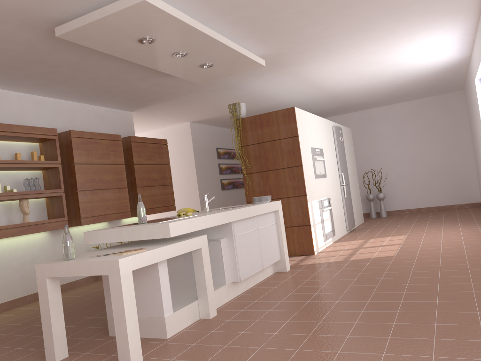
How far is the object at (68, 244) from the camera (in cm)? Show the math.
Endpoints: (66, 224), (69, 259)
Physical size ≈ 23.5 cm
Size in the image = √((69 - 66)² + (259 - 224)²) = 35 px
Focal length ≈ 420 px
Depth = focal length · physical size / size in the image = 420 · 23.5 / 35 = 282.0 cm
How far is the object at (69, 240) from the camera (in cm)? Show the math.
Endpoints: (66, 225), (69, 260)
Physical size ≈ 24.6 cm
Size in the image = √((69 - 66)² + (260 - 225)²) = 35 px
Depth = focal length · physical size / size in the image = 420 · 24.6 / 35 = 295.2 cm
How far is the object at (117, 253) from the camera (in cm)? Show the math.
Endpoints: (95, 256), (145, 248)
Physical size ≈ 34.3 cm
Size in the image = √((145 - 95)² + (256 - 248)²) = 51 px
Depth = focal length · physical size / size in the image = 420 · 34.3 / 51 = 282.5 cm
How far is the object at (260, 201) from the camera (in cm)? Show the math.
Endpoints: (252, 200), (271, 200)
Physical size ≈ 22.0 cm
Size in the image = 271 - 252 = 19 px
Depth = focal length · physical size / size in the image = 420 · 22.0 / 19 = 486.3 cm
